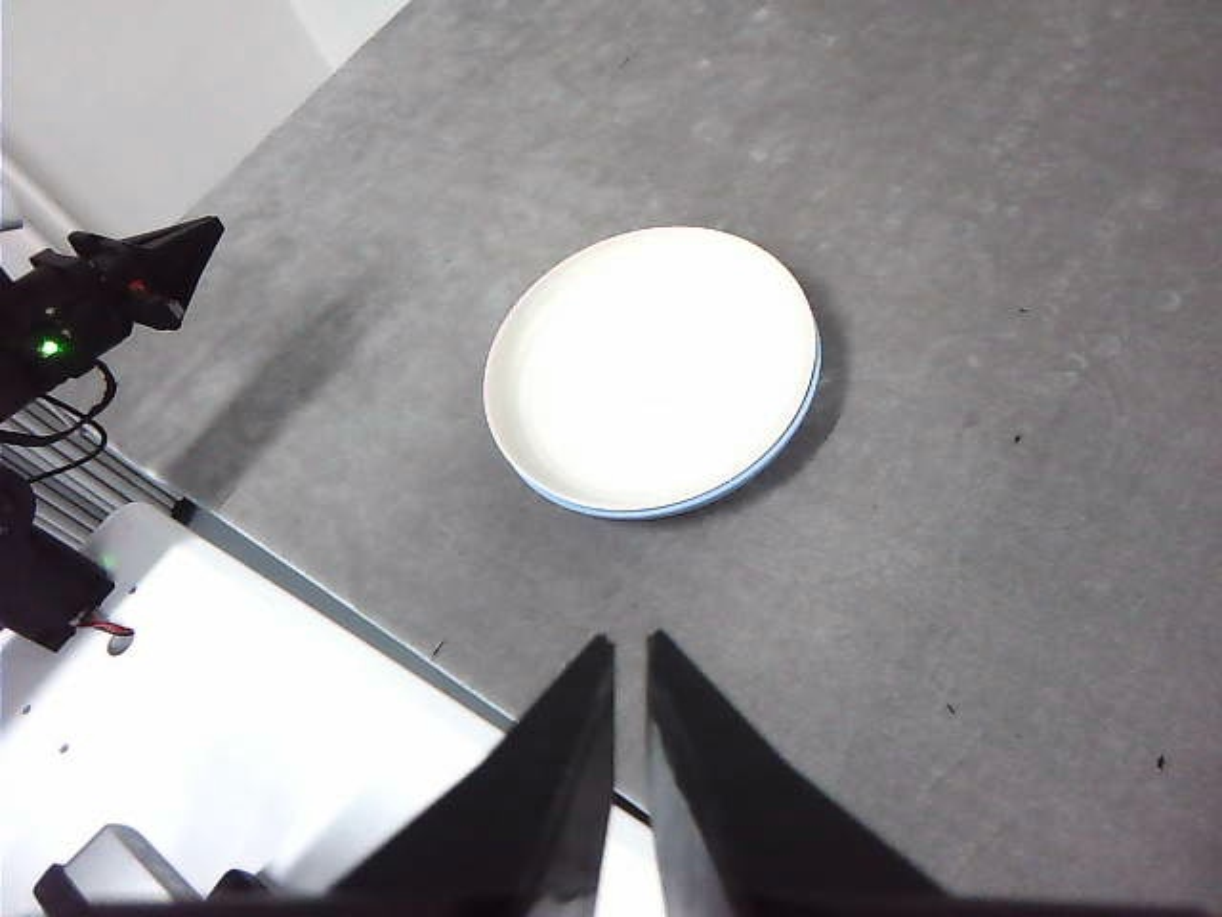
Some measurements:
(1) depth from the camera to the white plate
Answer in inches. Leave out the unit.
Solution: 20.9
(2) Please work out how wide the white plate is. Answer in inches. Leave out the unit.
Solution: 7.8
